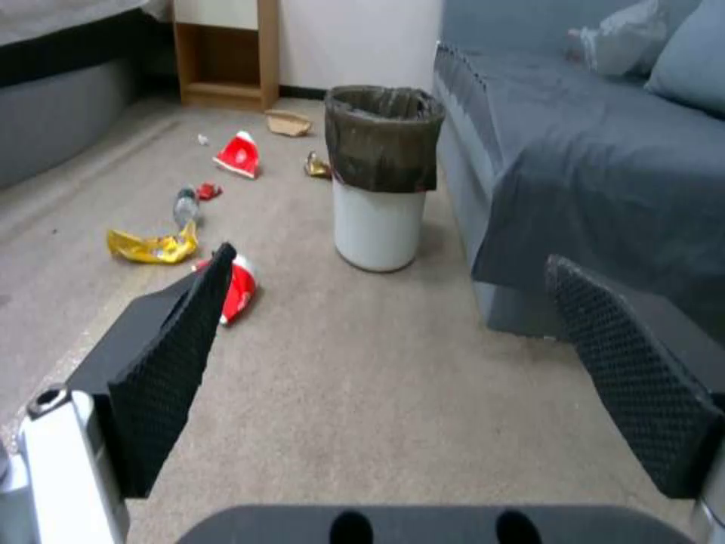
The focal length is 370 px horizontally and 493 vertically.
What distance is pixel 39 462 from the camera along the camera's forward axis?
0.060 meters

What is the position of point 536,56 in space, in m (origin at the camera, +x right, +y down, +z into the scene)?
(0.644, -0.609, 1.362)

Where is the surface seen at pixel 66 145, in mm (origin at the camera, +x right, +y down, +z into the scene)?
(-917, -299, 1128)

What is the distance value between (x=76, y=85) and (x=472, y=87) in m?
1.212

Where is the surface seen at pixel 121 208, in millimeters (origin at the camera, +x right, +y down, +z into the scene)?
(-616, -126, 933)

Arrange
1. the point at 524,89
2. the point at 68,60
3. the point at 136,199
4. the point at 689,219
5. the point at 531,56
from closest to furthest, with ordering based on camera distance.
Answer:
the point at 689,219
the point at 524,89
the point at 136,199
the point at 68,60
the point at 531,56

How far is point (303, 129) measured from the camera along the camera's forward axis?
1.475 meters

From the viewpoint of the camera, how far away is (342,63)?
188.1 cm

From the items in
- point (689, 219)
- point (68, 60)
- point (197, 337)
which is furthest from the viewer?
point (68, 60)

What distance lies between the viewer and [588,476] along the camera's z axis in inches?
19.49

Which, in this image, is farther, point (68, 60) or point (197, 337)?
point (68, 60)

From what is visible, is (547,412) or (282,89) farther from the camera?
(282,89)

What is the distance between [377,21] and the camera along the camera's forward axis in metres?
1.797

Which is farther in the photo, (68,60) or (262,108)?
(262,108)

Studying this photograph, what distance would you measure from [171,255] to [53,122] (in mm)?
668

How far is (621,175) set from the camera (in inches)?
21.30

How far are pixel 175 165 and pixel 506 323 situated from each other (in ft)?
3.377

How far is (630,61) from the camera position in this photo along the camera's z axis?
3.394ft

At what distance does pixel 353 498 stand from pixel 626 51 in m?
1.150

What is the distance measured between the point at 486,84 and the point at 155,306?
841 millimetres

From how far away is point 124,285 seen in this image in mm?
714

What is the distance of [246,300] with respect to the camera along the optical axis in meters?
0.680

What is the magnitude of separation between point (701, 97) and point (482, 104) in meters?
0.511
